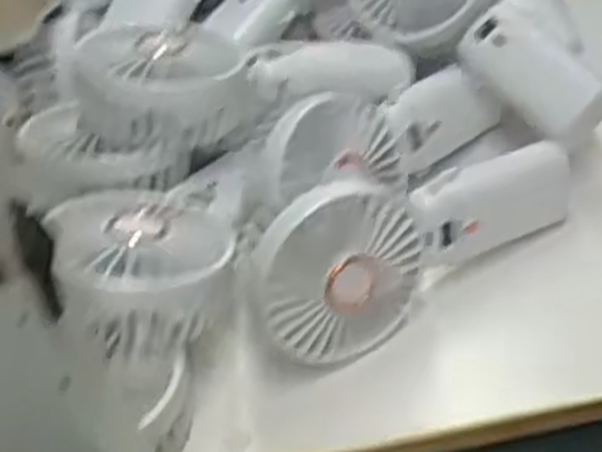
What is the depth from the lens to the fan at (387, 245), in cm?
47.4
